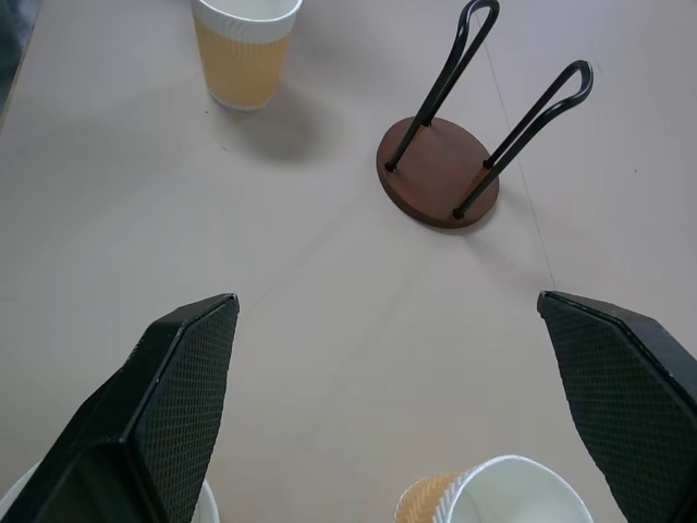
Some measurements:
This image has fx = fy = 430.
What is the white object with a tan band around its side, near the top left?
It is a paper cup.
does the holder at (438, 168) sit further than 0.68 metres away from the lens
no
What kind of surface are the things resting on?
They are resting on a plain, pale, smooth surface.
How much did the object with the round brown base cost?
Can't tell from the photo.
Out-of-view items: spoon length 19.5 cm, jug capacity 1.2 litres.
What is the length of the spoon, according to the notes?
The spoon is 19.5 cm long.
Depth of the spot at (340, 67) from the viewer? Round it.
around 0.36 metres
